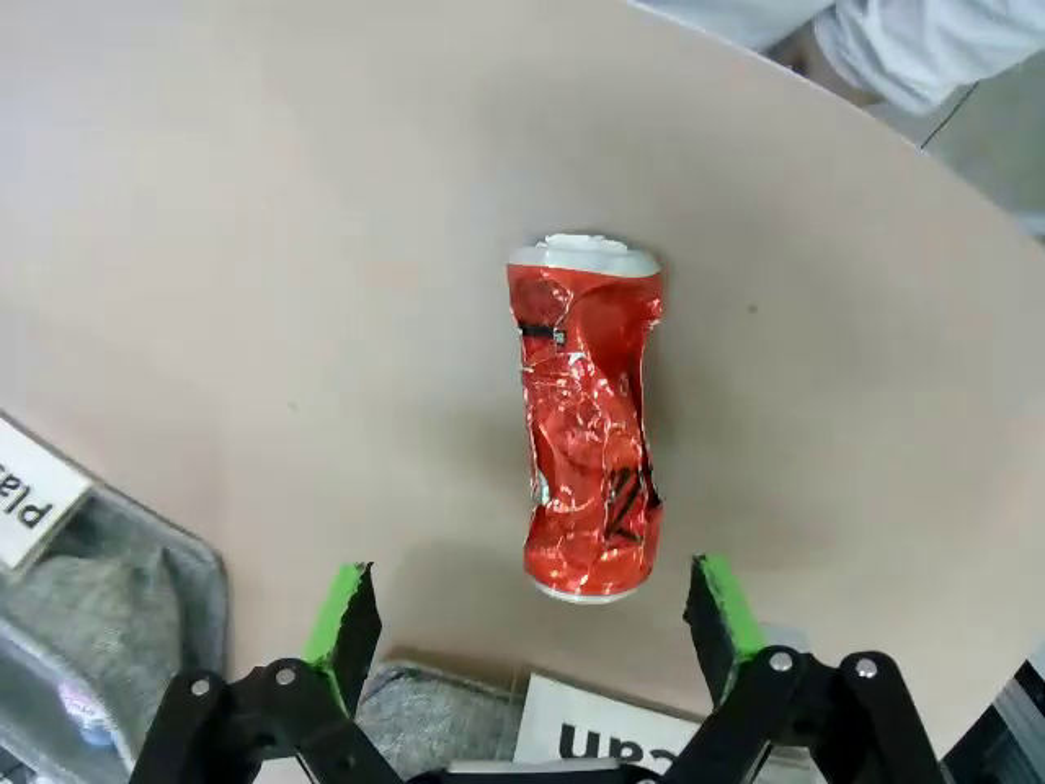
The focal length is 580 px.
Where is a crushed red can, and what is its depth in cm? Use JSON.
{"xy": [585, 293], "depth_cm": 17.5}
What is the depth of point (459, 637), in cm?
27.3
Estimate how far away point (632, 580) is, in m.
0.202
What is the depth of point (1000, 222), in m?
0.191
